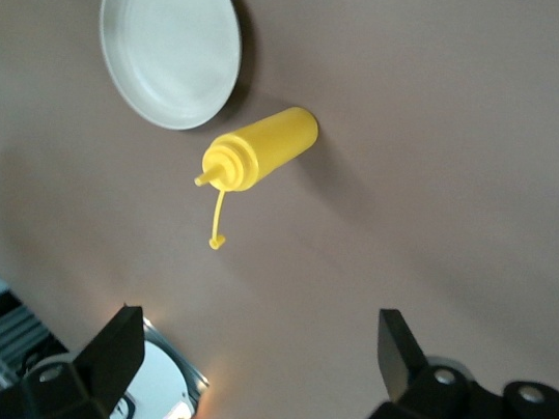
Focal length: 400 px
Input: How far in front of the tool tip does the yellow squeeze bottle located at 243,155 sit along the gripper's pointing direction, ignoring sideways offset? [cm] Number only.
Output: 16.9
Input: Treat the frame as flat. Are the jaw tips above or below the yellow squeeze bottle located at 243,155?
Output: below
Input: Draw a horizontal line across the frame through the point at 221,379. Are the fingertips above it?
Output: yes
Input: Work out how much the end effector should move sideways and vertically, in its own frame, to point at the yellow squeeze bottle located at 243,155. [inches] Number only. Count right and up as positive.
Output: (-1.0, 2.1)
